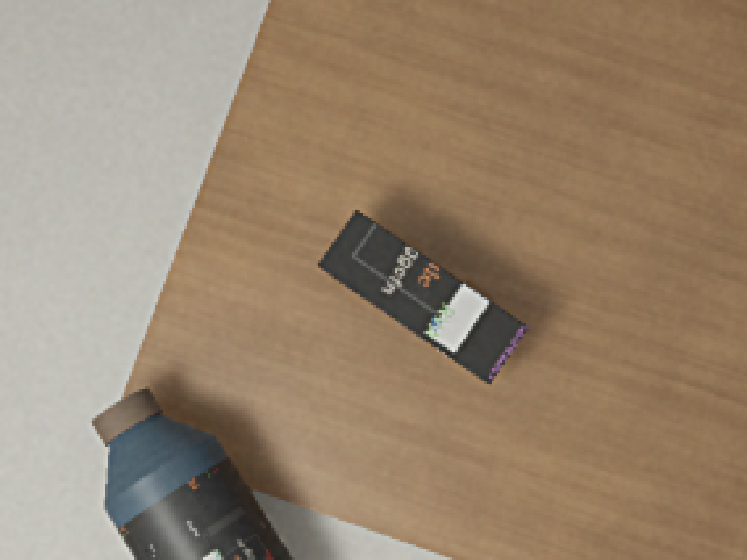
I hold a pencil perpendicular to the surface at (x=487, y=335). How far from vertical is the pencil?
Around 0°.
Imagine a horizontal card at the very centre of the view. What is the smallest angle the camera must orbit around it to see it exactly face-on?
Around 6°.
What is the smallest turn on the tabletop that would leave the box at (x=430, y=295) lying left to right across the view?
Around 35°.
